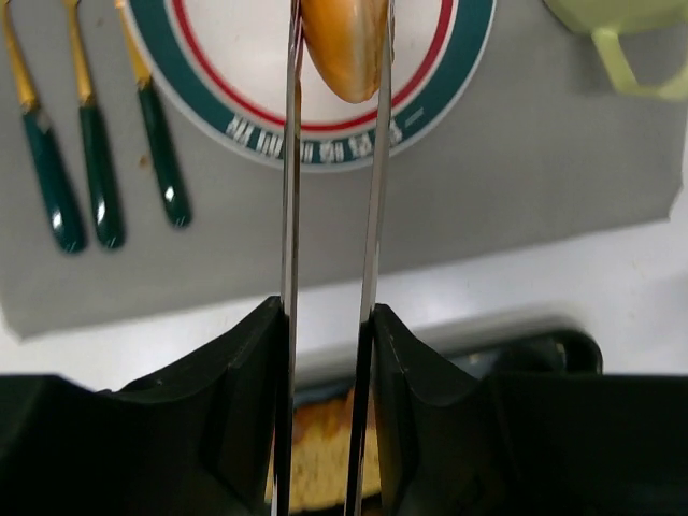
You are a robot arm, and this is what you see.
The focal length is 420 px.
**What is the distance between the camera and pixel (201, 411)?
A: 3.1 centimetres
B: 6.6 centimetres**
B: 6.6 centimetres

**How far away does pixel (328, 152) sit from the point where this was shot?
A: 89.4 centimetres
B: 47.0 centimetres
C: 24.7 centimetres**
C: 24.7 centimetres

**Does pixel (344, 399) appear closer to the camera than pixel (173, 85) in this picture?
A: No
B: Yes**
A: No

**whats closer to the camera pixel (22, 234) or pixel (629, 173)
A: pixel (629, 173)
B: pixel (22, 234)**
B: pixel (22, 234)

**Is the gap between the camera and pixel (489, 316) smaller than 20 centimetres?
A: Yes
B: No**
B: No

